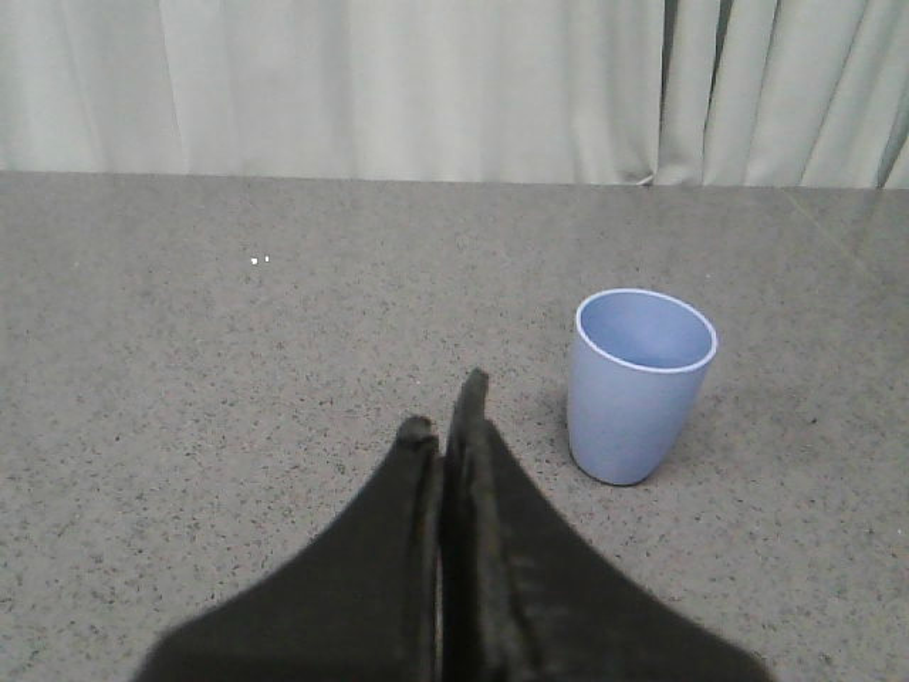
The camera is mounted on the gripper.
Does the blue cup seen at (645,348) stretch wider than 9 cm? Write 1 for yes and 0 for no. 0
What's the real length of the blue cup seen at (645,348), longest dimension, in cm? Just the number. 11.8
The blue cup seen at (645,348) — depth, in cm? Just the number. 43.9
